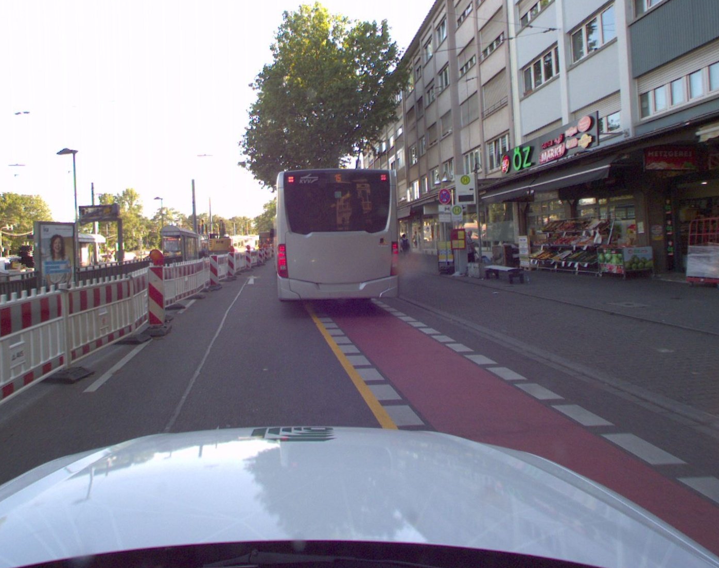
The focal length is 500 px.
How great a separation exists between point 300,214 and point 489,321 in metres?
4.04

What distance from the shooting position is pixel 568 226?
17744 millimetres

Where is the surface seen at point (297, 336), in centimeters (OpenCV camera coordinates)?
(-106, 83, 814)

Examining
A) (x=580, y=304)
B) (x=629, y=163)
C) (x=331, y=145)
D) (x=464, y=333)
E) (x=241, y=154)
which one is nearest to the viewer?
(x=464, y=333)

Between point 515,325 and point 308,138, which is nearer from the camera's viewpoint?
point 515,325

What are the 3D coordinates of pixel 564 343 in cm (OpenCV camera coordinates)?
(277, 79, 758)

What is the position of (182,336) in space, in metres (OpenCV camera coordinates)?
(-3.00, 0.87, 8.14)

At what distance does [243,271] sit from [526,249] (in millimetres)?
14201

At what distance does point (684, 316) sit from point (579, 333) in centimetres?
216

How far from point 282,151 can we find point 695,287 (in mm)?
26877

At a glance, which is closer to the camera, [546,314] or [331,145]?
[546,314]

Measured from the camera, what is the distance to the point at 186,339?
7.96 m

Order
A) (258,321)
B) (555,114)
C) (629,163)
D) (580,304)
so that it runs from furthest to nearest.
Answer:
1. (555,114)
2. (629,163)
3. (580,304)
4. (258,321)

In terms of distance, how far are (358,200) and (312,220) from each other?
3.29 ft

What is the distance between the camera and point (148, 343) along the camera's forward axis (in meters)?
7.67

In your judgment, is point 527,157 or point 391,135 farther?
point 391,135

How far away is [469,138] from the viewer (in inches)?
1100

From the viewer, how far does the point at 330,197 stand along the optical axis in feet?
32.4

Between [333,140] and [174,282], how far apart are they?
2341 centimetres

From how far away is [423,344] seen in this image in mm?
7646

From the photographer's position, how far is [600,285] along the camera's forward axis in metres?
14.0

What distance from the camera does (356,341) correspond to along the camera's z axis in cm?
784

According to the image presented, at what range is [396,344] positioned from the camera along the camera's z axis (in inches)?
301
